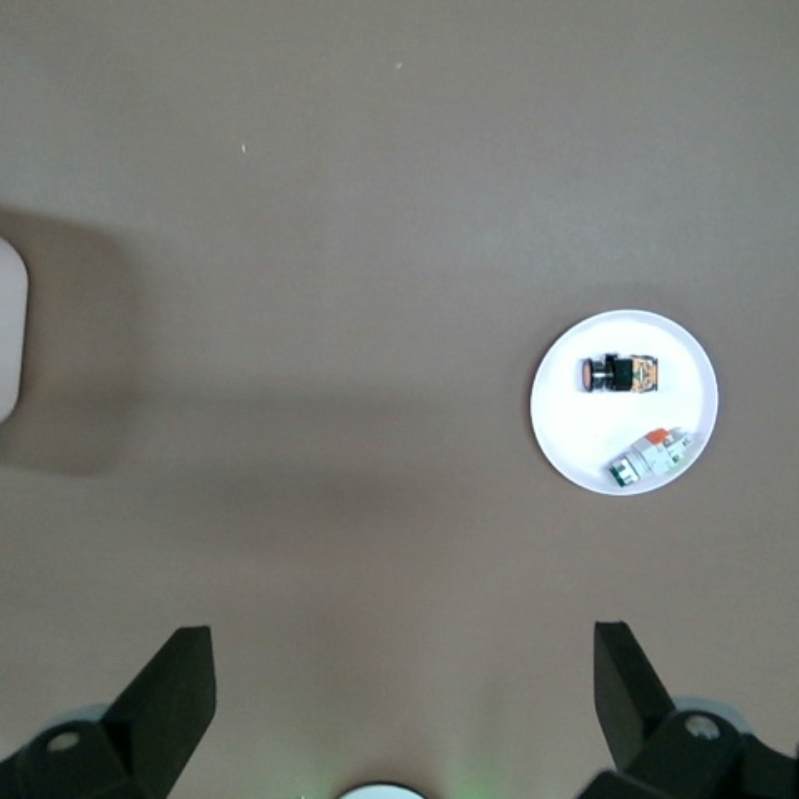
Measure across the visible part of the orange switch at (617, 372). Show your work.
Actual size ≈ 7.0 cm
Endpoints: (582, 371), (655, 375)
Apparent size = √((655 - 582)² + (375 - 371)²) = 73 px
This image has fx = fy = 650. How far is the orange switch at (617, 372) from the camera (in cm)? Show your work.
Distance from the camera = focal length × actual size / apparent size = 650 × 7.0 / 73 = 62.3 cm
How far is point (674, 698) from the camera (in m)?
0.700
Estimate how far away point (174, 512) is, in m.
0.675
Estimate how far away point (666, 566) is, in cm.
67.7
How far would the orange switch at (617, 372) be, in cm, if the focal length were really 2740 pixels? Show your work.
Distance from the camera = focal length × actual size / apparent size = 2740 × 7.0 / 73 = 262.7 cm
